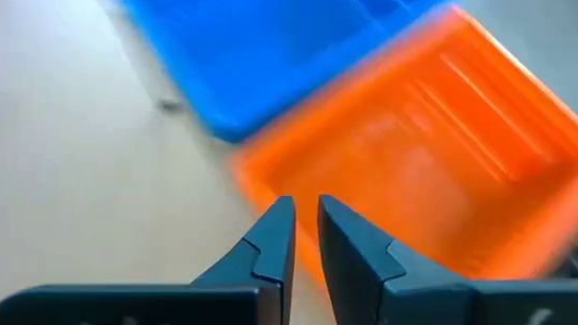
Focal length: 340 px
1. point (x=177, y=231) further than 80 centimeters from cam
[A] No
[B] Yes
A
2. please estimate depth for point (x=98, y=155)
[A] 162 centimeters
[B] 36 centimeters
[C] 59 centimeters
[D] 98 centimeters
B
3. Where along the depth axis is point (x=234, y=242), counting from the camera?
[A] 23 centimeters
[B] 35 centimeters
B
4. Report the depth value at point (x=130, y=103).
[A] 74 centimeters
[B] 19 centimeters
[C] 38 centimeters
C
